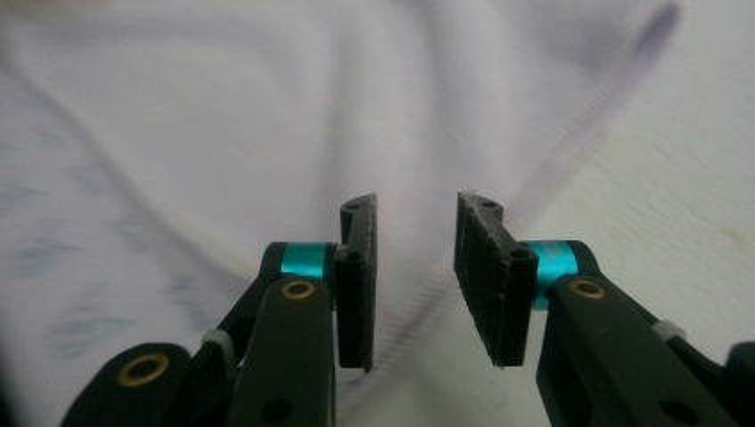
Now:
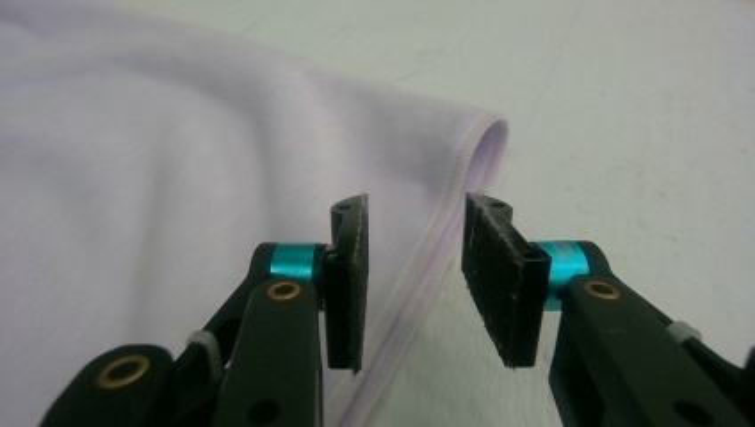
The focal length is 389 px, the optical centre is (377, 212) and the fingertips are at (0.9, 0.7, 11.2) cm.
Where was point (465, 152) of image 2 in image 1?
[632, 35]
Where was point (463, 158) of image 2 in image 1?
[629, 42]
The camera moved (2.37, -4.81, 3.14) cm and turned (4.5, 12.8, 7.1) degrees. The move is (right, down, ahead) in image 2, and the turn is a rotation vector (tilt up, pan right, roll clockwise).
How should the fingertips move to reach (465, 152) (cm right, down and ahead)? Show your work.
Same point in image 1: (632, 35)
Lens distortion: small
With the camera's turn undone = (632, 35) rotated by (-4.5, -12.8, -7.1) degrees = (498, 65)
Shift in y = 65 - 152 = -87 px
Pixels from centre = 65 - 212 = -147 px
Depth = (focal length × move down - pixels from centre × move ahead) / shift = (389 × (-4.81) - (-147) × 3.14) / (-87) = (-1871.09 - (-461.58)) / (-87) = -1409.51 / (-87) = 16.2 cm
Right of the camera = (x - centre x) × depth / focal length = (465 - 377) × 16.2 / 389 = 3.7 cm
Down from the camera = (y - centre y) × depth / focal length = (152 - 212) × 16.2 / 389 = -2.5 cm
From the fingertips = (right, down, depth) - fingertips = (3.7, -2.5, 16.2) - (0.9, 0.7, 11.2) = (2.8, -3.2, 5.0) cm
If I closed now, would that point be between the fingertips? no
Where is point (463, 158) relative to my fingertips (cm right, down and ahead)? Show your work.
Same point in image 1: (629, 42)
Lens distortion: small
With the camera's turn undone = (629, 42) rotated by (-4.5, -12.8, -7.1) degrees = (497, 71)
Shift in y = 71 - 158 = -87 px
Pixels from centre = 71 - 212 = -141 px
Depth = (focal length × move down - pixels from centre × move ahead) / shift = (389 × (-4.81) - (-141) × 3.14) / (-87) = (-1871.09 - (-442.74)) / (-87) = -1428.35 / (-87) = 16.4 cm
Right of the camera = (x - centre x) × depth / focal length = (463 - 377) × 16.4 / 389 = 3.6 cm
Down from the camera = (y - centre y) × depth / focal length = (158 - 212) × 16.4 / 389 = -2.3 cm
From the fingertips = (right, down, depth) - fingertips = (3.6, -2.3, 16.4) - (0.9, 0.7, 11.2) = (2.7, -3.0, 5.2) cm
If I closed now, would that point be between the fingertips? no
